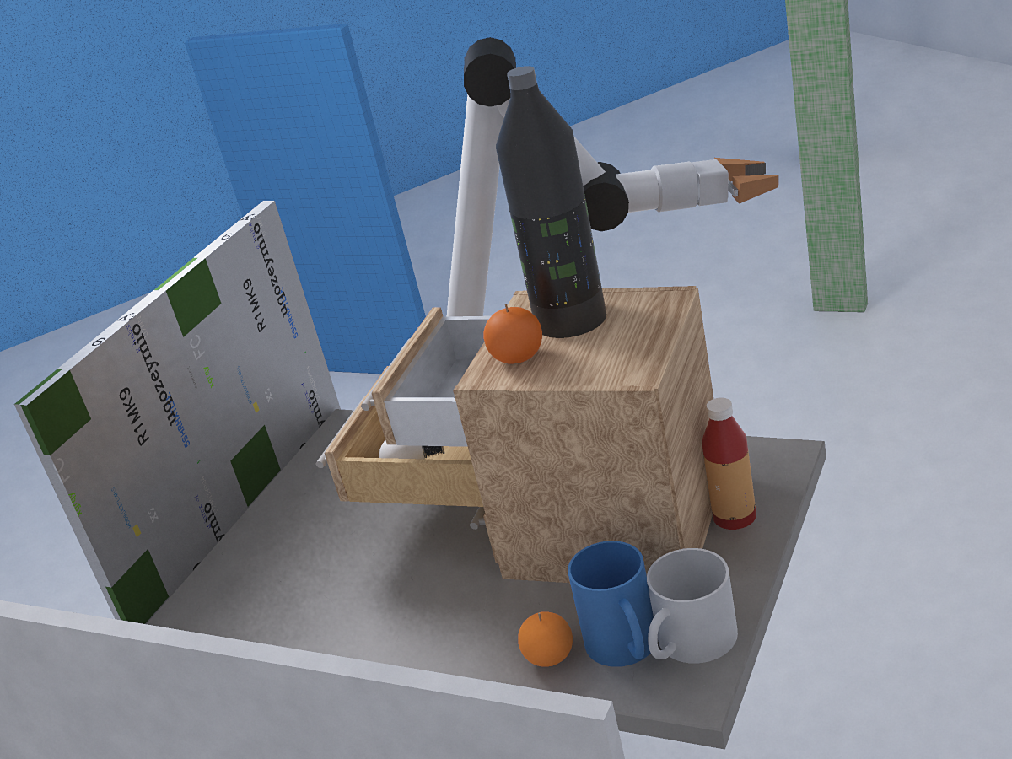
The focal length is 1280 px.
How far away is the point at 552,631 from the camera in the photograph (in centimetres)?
141.9

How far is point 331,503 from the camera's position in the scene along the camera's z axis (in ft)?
5.952

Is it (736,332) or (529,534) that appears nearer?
(529,534)

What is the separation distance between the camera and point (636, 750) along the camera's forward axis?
224.5 cm

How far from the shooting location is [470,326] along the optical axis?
5.450ft

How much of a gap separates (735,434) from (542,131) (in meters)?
0.432

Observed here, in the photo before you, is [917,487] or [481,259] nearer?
[481,259]

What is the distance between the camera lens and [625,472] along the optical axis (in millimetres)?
1442

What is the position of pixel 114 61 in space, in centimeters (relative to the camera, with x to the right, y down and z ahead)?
(-125.0, -101.6, 408.7)

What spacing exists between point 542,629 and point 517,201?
0.477 metres

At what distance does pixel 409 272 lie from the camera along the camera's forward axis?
336.8 centimetres

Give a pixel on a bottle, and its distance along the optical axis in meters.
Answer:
(549, 212), 1.426 meters

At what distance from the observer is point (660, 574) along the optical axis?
1.436 m

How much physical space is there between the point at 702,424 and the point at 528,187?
0.378 m

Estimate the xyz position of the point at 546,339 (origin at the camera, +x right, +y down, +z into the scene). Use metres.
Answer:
(0.047, -0.047, 1.515)

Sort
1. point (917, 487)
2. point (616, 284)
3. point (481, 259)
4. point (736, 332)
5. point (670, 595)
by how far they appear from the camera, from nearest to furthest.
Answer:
point (670, 595), point (481, 259), point (917, 487), point (736, 332), point (616, 284)

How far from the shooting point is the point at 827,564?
255.2cm

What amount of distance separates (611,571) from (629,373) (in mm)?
231
